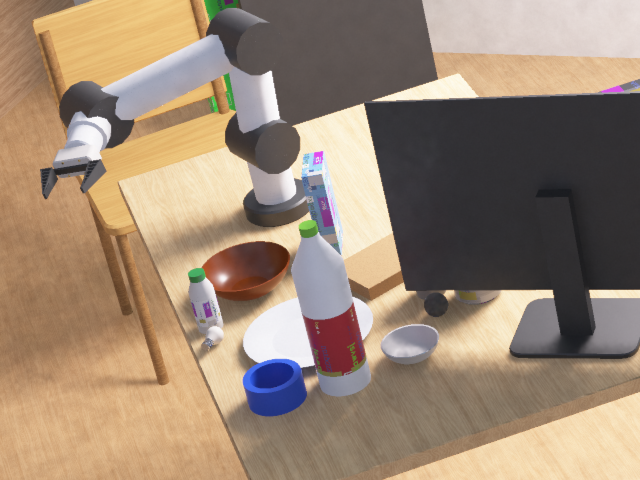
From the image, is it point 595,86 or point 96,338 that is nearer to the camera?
point 96,338

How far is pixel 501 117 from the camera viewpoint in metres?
3.605

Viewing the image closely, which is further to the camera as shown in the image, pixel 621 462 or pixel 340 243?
pixel 621 462

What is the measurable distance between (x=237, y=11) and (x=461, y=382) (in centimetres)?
89.9

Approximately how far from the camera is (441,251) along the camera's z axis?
3.784m

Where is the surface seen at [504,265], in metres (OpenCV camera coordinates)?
(0.308, 0.043, 3.760)

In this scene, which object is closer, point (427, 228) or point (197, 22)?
point (427, 228)

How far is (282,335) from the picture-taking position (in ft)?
13.003

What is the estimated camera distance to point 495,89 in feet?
21.330

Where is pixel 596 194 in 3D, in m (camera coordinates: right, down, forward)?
(0.446, -0.073, 3.628)

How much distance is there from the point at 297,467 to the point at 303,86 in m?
2.725

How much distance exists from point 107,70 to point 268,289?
1.623 metres

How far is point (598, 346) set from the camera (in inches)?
146.35

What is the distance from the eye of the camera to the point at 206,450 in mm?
5233

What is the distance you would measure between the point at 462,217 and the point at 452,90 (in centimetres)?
95.7

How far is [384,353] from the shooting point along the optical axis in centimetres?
379.6

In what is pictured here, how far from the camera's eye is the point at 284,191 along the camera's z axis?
4309 mm
